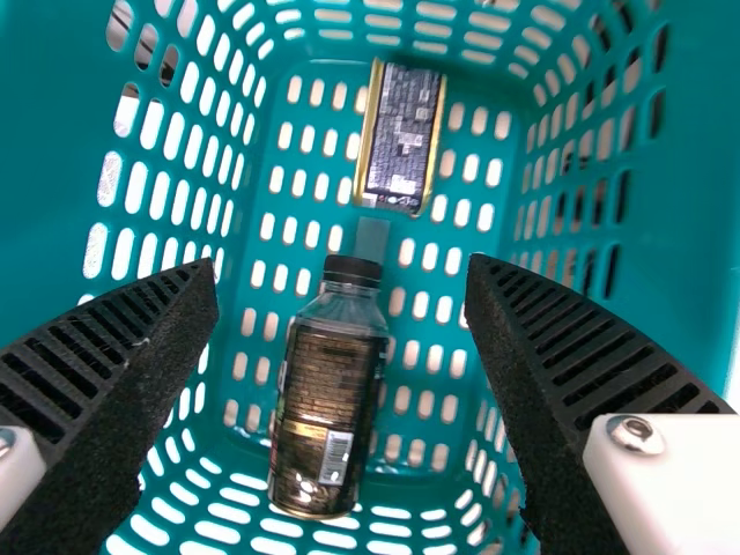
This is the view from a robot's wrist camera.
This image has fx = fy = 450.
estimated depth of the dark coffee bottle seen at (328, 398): 28 cm
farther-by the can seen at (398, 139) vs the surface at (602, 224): 9 cm
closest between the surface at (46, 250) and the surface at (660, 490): The surface at (660, 490)
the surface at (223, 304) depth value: 34 cm
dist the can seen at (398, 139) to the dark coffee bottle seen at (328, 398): 17 cm
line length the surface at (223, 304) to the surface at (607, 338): 30 cm
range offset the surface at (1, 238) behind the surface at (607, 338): 7 cm
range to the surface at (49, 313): 19 cm
